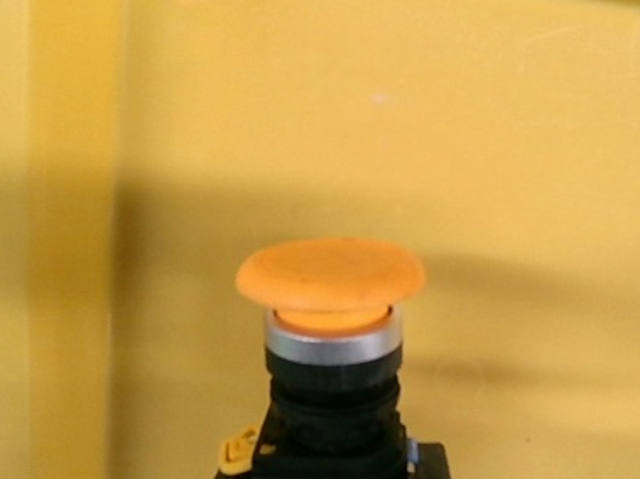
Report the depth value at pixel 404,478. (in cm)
13.7

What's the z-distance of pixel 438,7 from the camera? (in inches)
6.8

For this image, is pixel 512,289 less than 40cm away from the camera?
yes

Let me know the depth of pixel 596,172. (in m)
0.179

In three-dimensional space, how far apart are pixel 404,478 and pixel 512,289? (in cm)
7.5

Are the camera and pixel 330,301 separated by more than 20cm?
no

